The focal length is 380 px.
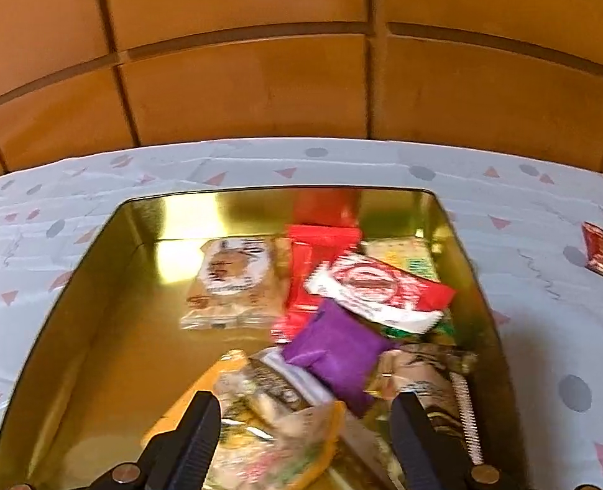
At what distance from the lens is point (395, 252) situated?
29.9 cm

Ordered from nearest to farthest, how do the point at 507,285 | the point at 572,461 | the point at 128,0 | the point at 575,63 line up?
1. the point at 572,461
2. the point at 507,285
3. the point at 575,63
4. the point at 128,0

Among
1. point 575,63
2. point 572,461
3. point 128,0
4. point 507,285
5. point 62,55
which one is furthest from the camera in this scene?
point 62,55

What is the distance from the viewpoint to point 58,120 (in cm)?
57.8

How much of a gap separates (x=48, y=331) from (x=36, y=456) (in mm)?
86

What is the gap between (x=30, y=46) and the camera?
1.582ft

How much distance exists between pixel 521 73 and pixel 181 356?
537 mm

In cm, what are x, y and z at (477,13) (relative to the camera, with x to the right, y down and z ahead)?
(22.3, -31.1, 39.6)

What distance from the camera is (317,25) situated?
1.488 feet

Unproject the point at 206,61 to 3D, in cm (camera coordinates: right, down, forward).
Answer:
(-13.5, -27.0, 49.9)

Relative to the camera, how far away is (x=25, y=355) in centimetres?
26.4

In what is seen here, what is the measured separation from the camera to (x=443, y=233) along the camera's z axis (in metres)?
0.280

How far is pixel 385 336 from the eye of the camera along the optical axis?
0.813 feet

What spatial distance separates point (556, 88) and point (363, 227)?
389 mm

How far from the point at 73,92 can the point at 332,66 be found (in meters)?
0.437

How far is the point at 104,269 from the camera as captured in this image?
29.2 cm

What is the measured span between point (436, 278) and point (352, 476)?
0.515 feet

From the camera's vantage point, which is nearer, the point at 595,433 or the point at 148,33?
the point at 595,433

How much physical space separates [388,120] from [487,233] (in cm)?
24.8

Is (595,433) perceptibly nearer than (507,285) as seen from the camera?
Yes

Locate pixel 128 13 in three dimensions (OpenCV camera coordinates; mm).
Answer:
(-253, -354, 454)

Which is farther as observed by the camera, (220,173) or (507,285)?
(220,173)

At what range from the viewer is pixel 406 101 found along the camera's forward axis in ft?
1.640
